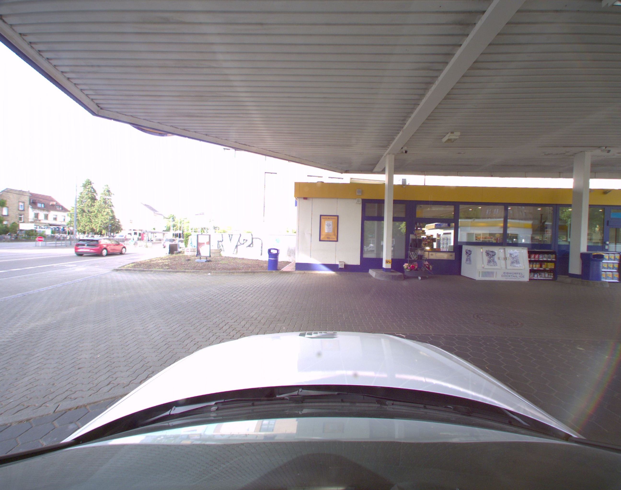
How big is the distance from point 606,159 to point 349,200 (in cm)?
984

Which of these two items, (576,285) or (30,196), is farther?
(30,196)

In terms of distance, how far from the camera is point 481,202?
9147mm

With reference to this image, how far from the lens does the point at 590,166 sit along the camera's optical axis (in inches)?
376

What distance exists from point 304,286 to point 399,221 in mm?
4898

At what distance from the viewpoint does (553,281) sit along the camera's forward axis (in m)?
8.16

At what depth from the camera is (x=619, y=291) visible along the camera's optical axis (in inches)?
273

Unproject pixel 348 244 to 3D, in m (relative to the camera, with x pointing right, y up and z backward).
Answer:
(1.37, -0.04, -9.34)

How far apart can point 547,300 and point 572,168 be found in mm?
5868

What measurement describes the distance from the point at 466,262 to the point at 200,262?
1257 cm

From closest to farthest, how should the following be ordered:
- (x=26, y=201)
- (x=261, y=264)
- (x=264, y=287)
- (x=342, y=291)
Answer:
1. (x=342, y=291)
2. (x=264, y=287)
3. (x=261, y=264)
4. (x=26, y=201)

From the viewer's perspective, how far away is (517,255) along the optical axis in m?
8.27

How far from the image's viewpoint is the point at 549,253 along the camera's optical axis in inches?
345

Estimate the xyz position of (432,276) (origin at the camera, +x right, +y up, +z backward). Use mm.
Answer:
(4415, -1219, -8712)

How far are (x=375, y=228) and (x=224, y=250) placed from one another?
1326 cm

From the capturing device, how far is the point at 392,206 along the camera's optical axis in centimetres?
847

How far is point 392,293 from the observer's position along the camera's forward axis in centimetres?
624

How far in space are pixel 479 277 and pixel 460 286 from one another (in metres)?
1.67

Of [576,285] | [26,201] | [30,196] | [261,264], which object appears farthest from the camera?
[30,196]

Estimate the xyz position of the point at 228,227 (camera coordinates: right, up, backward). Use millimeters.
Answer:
(-13716, 2589, -37055)

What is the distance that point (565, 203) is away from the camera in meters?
8.95

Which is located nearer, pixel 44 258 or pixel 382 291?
pixel 382 291

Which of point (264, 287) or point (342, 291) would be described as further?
point (264, 287)
